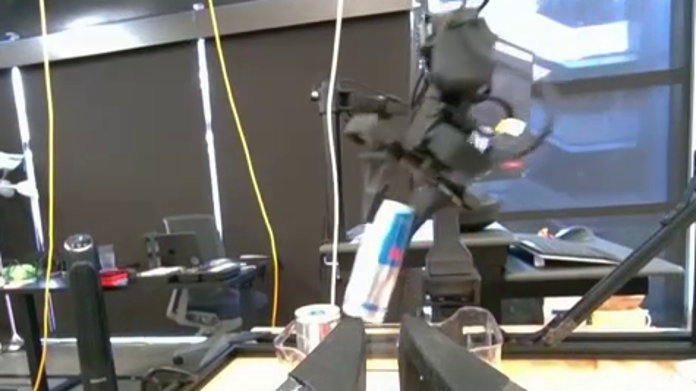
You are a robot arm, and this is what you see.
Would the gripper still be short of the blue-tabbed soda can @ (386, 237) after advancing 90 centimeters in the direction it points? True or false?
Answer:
false
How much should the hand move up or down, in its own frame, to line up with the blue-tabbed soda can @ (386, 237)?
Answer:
You'd move 10.1 centimeters down.
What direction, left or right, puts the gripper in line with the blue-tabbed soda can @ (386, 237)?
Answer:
For the blue-tabbed soda can @ (386, 237), it's right.
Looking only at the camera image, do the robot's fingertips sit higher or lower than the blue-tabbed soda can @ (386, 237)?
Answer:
The robot's fingertips are lower in the camera image.
